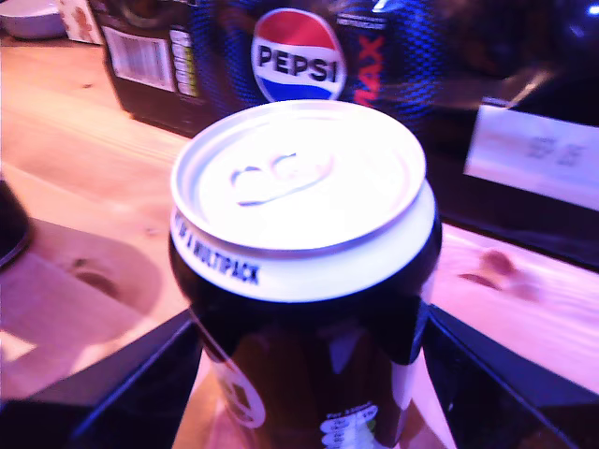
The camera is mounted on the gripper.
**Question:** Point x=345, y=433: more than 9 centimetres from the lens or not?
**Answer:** Yes

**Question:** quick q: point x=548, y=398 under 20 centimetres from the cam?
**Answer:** Yes

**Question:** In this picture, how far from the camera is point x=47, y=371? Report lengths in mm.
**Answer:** 186

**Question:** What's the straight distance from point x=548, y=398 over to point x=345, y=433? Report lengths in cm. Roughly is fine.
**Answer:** 5

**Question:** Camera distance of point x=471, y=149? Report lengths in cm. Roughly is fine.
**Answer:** 20

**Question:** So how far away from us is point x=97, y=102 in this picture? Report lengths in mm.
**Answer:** 376

